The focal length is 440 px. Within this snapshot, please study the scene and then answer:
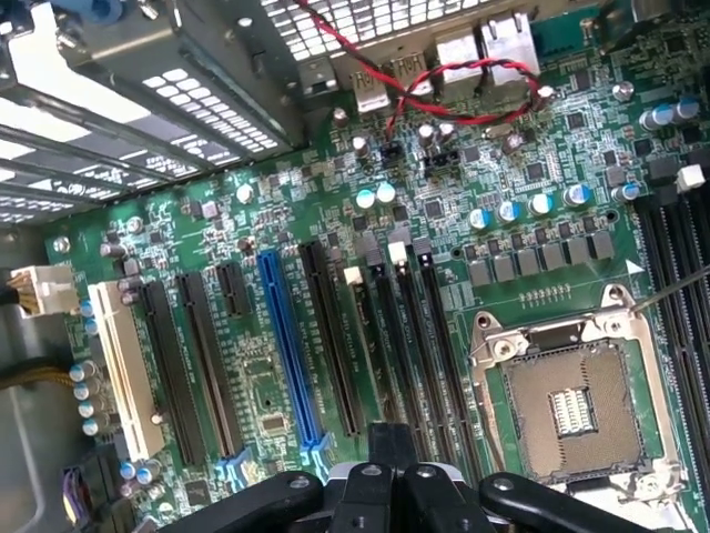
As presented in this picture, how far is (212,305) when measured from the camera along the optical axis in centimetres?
21.3

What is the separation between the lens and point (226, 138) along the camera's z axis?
0.17 metres

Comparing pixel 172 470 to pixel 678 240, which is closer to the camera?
pixel 678 240

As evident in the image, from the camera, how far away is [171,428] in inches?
8.58

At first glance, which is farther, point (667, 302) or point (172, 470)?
point (172, 470)

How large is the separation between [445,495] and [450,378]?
110 millimetres

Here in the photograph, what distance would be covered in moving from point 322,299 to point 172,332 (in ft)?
0.26

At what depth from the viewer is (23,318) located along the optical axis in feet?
0.65

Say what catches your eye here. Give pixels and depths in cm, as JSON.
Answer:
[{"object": "green motherboard", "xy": [531, 178], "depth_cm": 19.0}]

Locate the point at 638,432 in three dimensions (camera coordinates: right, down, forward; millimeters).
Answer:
(123, 70, 187)

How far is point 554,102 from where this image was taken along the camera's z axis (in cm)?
18.8

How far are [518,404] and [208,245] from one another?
16.2cm

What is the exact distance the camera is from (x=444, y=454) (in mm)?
199

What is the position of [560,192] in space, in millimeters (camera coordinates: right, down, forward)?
(90, -34, 189)

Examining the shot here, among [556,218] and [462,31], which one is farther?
[556,218]

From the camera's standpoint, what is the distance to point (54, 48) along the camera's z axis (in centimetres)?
10.0

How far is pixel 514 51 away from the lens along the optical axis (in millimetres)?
161

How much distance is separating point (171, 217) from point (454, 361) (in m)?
0.15
